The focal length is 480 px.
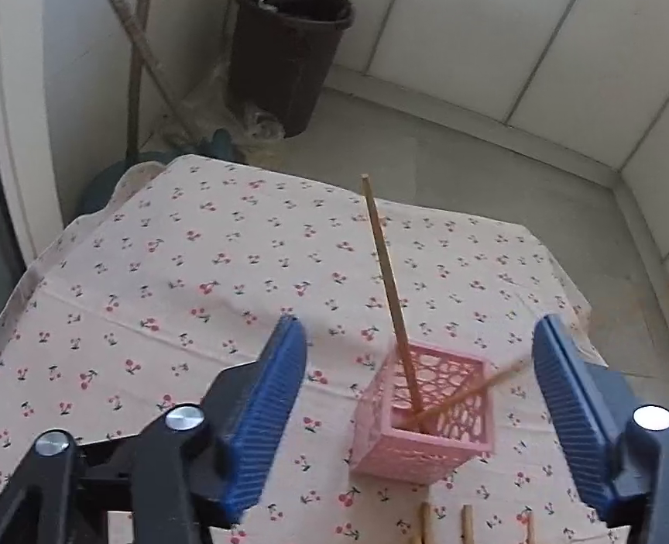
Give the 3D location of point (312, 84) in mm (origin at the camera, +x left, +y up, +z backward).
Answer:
(54, 384, -940)

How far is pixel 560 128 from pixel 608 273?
42.8 cm

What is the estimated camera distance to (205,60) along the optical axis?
1.029 m

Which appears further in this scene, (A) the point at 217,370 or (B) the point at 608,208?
(B) the point at 608,208

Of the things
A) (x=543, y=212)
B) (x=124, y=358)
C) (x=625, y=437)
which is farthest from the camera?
(x=543, y=212)

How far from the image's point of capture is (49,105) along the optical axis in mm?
517

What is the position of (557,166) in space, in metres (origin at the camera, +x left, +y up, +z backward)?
(-0.645, 0.299, -1.261)

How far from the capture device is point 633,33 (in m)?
0.903

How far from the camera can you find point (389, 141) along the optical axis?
114.4 centimetres

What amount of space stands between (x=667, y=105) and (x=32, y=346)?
142.9 cm

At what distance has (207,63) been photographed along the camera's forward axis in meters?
1.043

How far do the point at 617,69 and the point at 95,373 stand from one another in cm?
126.1

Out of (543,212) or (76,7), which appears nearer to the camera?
(76,7)

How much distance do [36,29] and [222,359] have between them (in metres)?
0.309

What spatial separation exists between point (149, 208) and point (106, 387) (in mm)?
202

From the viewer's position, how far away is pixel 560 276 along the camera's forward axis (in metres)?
0.579

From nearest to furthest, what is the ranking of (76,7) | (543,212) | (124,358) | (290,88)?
(124,358)
(76,7)
(290,88)
(543,212)

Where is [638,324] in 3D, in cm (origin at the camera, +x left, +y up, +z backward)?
(-68.2, -14.1, -93.0)

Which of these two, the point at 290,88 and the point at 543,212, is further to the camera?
the point at 543,212

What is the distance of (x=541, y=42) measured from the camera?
3.236ft

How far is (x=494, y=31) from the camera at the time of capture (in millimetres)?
993

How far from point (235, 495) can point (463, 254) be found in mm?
500

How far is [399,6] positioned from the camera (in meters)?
0.992
